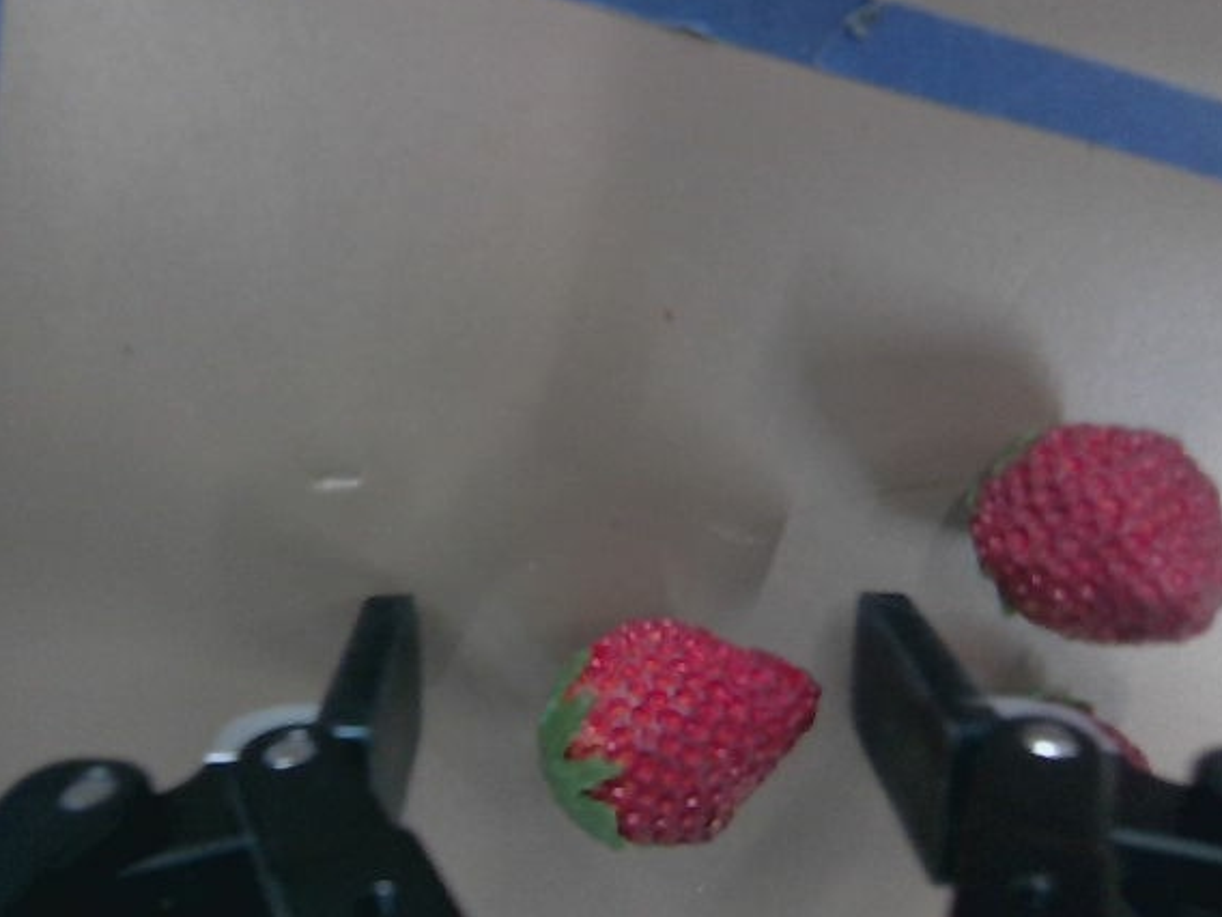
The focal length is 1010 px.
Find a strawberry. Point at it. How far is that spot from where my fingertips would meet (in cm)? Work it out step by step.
Where the fingertips would meet: at (636, 643), depth: about 15.9 cm
Strawberry: at (668, 720), depth: about 13.6 cm
Ahead = object depth - fingertip depth = 13.6 - 15.9 = -2.3 cm
Right of the fingertips: about 0.3 cm
Down from the fingertips: about 0.5 cm
Distance = sqrt(ahead^2 + right^2 + down^2) = sqrt((-2.3)^2 + 0.3^2 + 0.5^2) = 2.4 cm
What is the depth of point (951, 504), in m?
0.16
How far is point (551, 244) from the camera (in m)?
0.13
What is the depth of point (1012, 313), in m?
0.14
